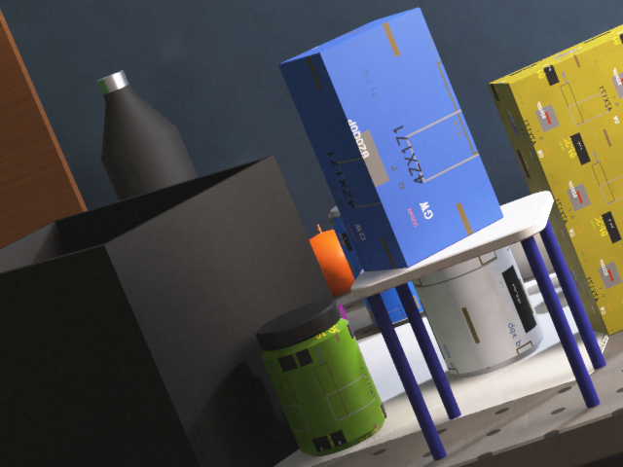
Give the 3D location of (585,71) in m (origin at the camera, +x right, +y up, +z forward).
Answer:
(0.211, 0.125, 1.669)

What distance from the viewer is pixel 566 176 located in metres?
1.671

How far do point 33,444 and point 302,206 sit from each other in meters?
0.667

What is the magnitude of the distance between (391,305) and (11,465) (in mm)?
412

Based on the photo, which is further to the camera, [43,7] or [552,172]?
[43,7]

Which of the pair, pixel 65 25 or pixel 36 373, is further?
pixel 65 25

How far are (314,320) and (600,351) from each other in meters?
0.220

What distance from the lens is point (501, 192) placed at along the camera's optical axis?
2.342 m

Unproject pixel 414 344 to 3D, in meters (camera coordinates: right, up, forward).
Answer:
(0.092, -0.100, 1.940)

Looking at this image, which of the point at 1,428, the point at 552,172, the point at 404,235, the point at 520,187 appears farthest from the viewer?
the point at 520,187

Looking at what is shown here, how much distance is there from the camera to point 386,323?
5.011ft

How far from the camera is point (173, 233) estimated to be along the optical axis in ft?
5.541

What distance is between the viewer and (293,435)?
1738mm

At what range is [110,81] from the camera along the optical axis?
228.6cm

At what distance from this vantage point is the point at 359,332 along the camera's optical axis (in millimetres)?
2096

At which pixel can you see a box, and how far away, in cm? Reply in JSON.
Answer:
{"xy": [391, 141], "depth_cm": 151.6}

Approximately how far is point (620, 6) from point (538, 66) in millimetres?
610

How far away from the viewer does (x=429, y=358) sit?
1628 mm
